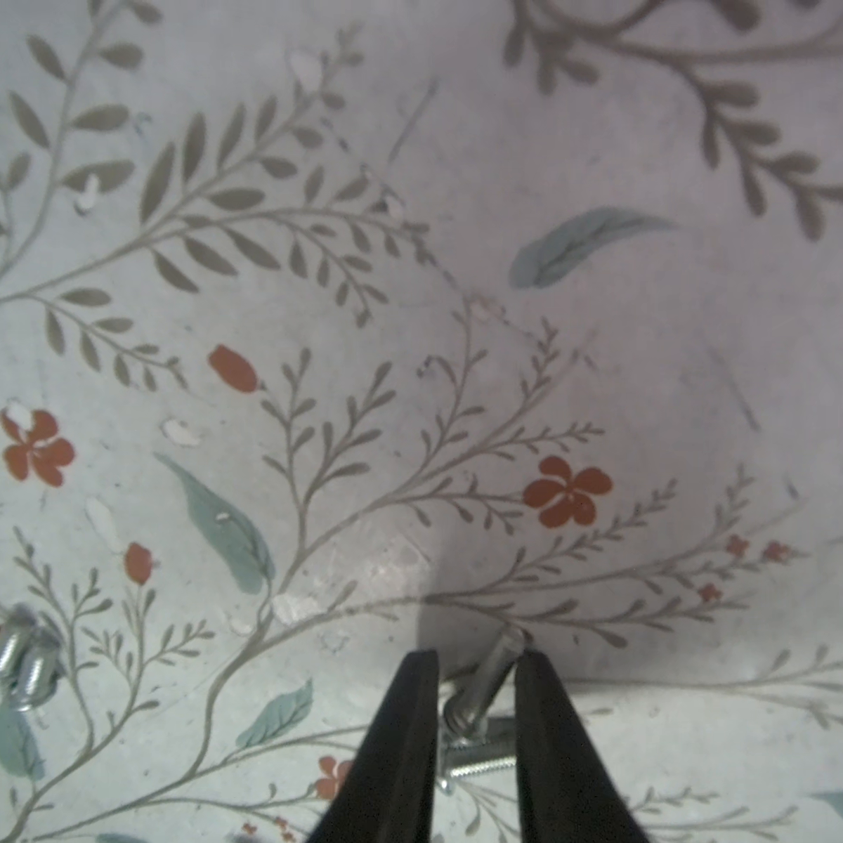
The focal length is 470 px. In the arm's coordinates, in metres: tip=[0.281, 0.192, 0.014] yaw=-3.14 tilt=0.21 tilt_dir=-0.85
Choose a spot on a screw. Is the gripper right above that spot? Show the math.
Screw: pixel (468, 707)
Spot straight below the gripper: (478, 669)
Error right in the image ~ -0.002 m
Error up in the image ~ -0.008 m
Image right, in the arm's axes = (cos(yaw), sin(yaw)) = (cos(-3.14), sin(-3.14)) = (-1.000, -0.002)
Image up, in the arm's axes = (-sin(yaw), cos(yaw)) = (0.002, -1.000)
Move = error right * image right + error up * image up = -0.002 * (-1.000, -0.002) + (-0.008) * (0.002, -1.000) = (0.002, 0.008) m
Goal = tip + move = (0.281, 0.192) + (0.002, 0.008) = (0.283, 0.200) m
Distance to move = sqrt(0.002**2 + 0.008**2) = 0.008 m
Lined up (within 0.02 m)? 0.008 < 0.02, so yes
